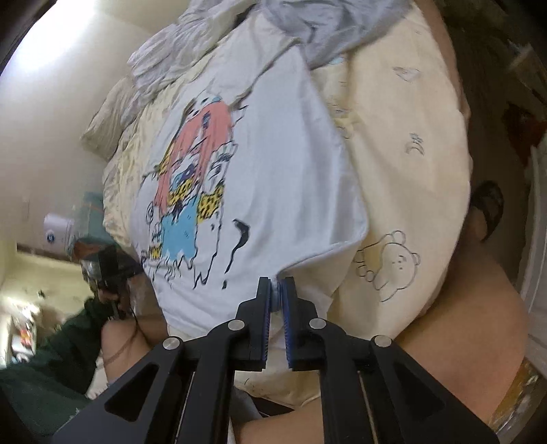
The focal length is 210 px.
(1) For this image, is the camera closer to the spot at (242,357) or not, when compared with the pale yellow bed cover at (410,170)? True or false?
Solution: True
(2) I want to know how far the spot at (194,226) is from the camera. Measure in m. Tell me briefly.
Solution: The range from the camera to the spot at (194,226) is 0.276 m.
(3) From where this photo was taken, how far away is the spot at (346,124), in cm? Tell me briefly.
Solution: The spot at (346,124) sits 16.7 cm from the camera.
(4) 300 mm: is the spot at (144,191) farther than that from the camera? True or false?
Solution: True
